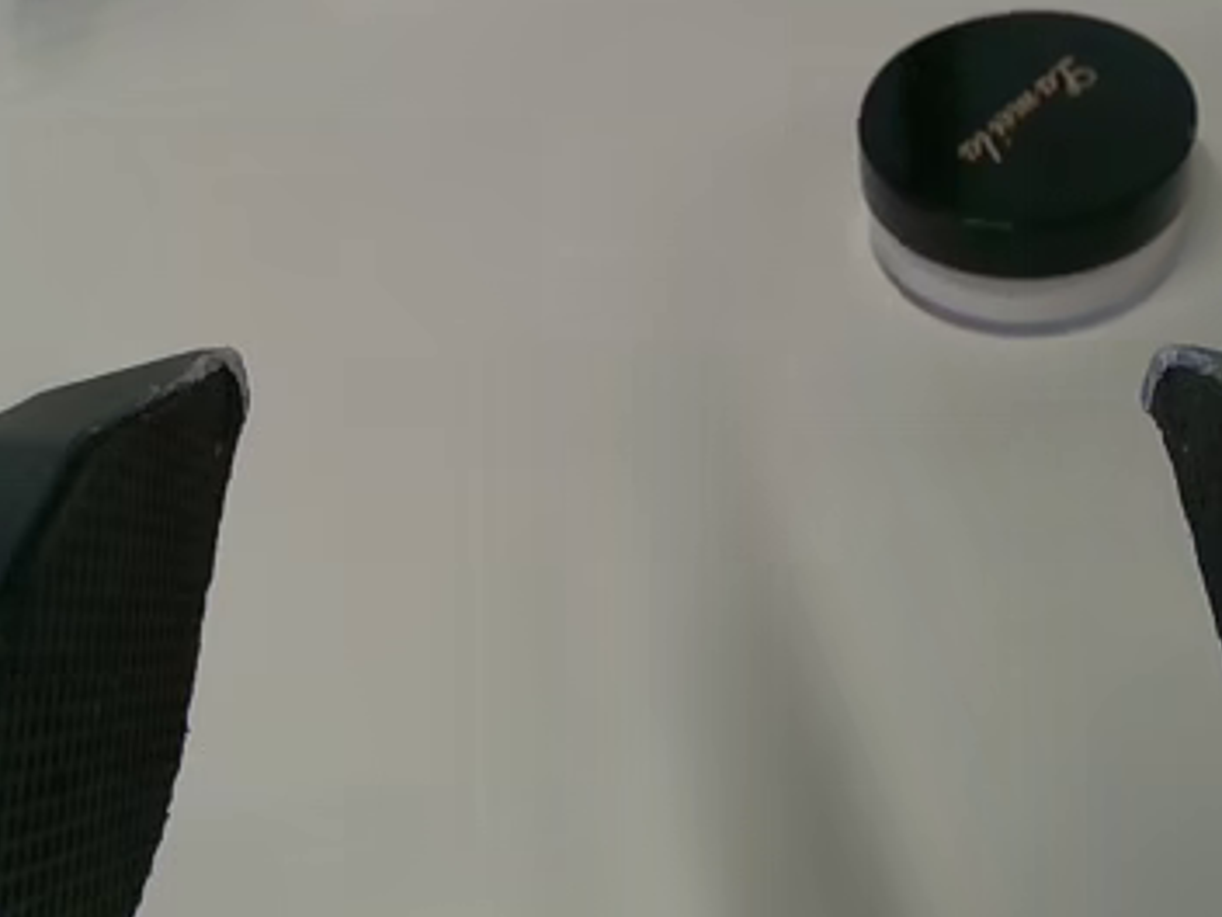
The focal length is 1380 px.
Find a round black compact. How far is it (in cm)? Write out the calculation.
Location: (1025, 137)
Edges: (862, 170), (1185, 170)
Apparent size = 1185 - 862 = 323 px
Real size ≈ 4.9 cm
Distance = focal length * real size / apparent size = 1380 * 4.9 / 323 = 20.9 cm
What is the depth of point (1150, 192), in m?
0.21
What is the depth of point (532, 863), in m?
0.18
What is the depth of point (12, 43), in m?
0.37
